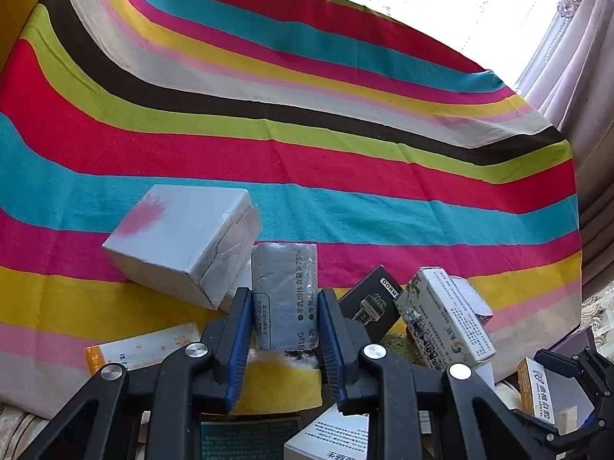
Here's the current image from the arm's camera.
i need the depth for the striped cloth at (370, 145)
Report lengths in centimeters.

36.6

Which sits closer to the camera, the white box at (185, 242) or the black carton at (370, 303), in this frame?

white box

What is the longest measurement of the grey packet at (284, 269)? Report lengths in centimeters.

4.4

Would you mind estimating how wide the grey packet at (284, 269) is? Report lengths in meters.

0.025

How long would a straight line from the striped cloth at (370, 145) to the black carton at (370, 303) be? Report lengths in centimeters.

25.0

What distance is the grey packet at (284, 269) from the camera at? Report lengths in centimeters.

11.5

